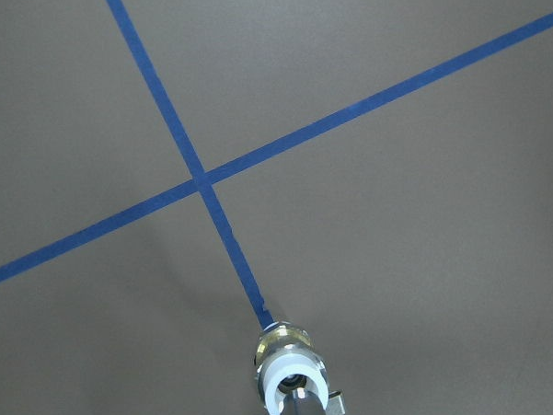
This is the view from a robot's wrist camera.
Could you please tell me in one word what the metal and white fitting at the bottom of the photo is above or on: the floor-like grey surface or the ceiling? Surface
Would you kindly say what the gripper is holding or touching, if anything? No object can clearly be seen being held or touched.
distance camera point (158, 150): 0.308m or so.
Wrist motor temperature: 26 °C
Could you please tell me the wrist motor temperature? The wrist motor temperature is 26 °C.
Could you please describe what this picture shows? A plain grey surface is crossed by two blue lines, with a round white and metallic part visible at the bottom edge.
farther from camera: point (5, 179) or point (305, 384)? I'd go with point (5, 179).
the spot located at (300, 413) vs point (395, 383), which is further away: Point (395, 383) is the more distant one.
